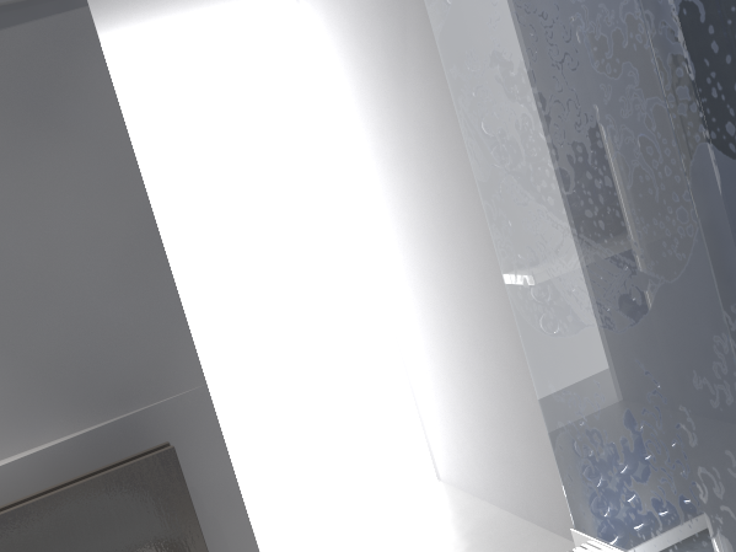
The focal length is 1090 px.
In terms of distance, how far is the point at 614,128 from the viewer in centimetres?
252

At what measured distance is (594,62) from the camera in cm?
251

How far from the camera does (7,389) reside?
2.82 meters

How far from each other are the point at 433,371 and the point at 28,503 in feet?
5.99

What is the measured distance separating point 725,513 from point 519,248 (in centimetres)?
93

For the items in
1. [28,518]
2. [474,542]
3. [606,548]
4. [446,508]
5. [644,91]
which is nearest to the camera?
[644,91]

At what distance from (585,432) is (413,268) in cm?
107

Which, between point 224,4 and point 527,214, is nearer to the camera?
point 527,214

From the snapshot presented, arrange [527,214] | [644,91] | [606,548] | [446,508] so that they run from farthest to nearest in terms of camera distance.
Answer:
[446,508], [606,548], [527,214], [644,91]

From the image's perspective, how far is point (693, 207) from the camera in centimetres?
231

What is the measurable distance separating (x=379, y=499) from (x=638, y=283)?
2.09 meters

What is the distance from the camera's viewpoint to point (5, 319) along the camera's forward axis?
281 cm

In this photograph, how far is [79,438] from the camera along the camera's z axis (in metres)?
2.85

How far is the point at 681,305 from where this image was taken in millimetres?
2507

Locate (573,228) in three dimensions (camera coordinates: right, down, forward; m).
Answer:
(0.54, -0.13, 2.83)

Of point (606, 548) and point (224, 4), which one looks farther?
point (224, 4)

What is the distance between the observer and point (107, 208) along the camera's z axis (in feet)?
9.50

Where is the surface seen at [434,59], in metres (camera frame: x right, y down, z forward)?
(0.20, -0.66, 3.30)

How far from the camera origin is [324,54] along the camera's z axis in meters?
4.10

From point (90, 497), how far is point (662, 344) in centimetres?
143

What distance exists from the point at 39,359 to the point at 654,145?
63.9 inches

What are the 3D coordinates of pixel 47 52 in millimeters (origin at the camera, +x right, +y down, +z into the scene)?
(-827, -579, 2831)

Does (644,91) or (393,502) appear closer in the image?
(644,91)
